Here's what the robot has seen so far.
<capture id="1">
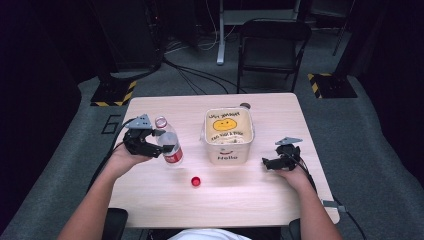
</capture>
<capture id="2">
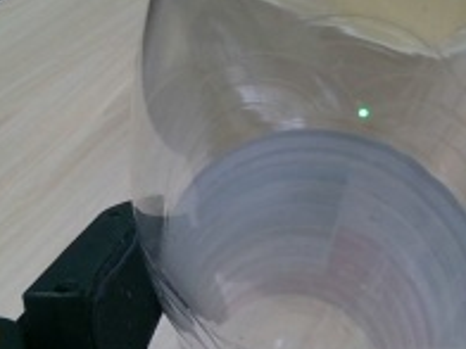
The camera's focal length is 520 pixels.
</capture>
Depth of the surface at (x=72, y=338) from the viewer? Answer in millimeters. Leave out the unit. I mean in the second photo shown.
71
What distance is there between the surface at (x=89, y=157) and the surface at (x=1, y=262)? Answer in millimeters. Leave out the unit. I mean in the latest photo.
87
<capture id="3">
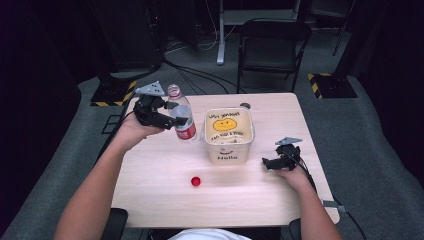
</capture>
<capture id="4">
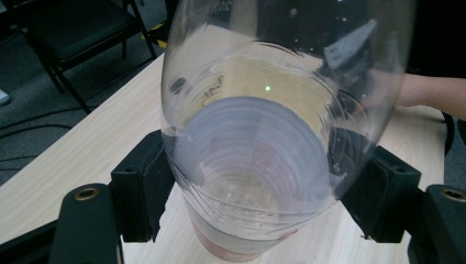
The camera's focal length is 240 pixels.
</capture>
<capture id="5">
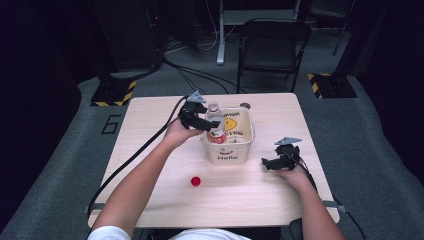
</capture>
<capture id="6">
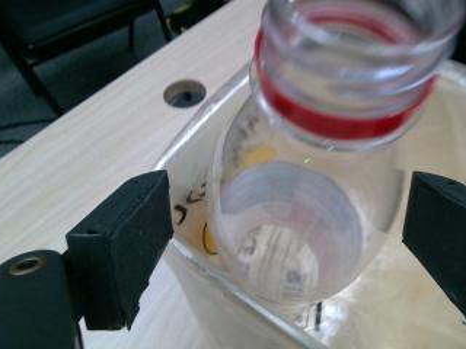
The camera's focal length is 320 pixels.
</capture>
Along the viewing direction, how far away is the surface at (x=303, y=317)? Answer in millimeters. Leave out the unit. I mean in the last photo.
225
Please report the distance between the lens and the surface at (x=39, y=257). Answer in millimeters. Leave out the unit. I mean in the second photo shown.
313
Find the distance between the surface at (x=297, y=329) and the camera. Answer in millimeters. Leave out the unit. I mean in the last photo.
99
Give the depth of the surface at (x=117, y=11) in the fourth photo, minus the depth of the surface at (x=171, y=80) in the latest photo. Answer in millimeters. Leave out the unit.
701
